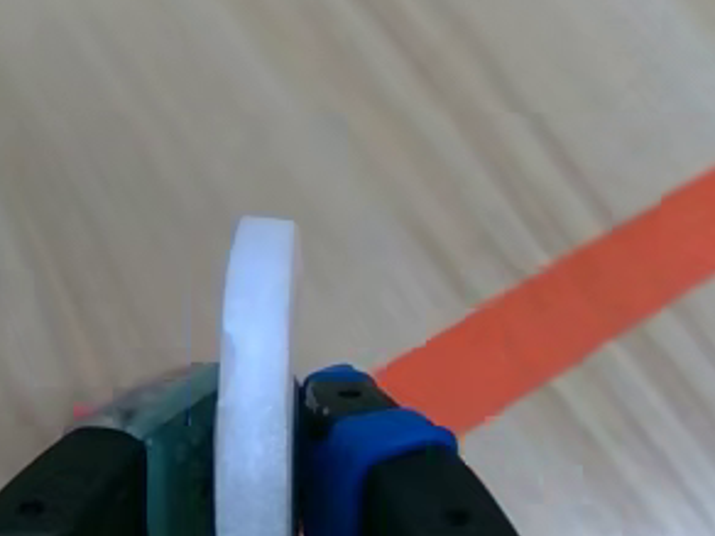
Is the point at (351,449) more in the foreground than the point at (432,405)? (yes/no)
yes
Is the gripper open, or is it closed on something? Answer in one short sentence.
The gripper is closed on a white object.
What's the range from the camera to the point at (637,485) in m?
0.187 meters
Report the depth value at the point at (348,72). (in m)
0.224 meters
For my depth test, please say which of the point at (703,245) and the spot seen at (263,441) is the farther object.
the point at (703,245)
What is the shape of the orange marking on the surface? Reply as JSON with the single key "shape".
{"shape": "straight strip"}
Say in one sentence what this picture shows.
A gripper with black and blue parts holds a thin white object above a pale wood-grain surface crossed by an orange stripe.
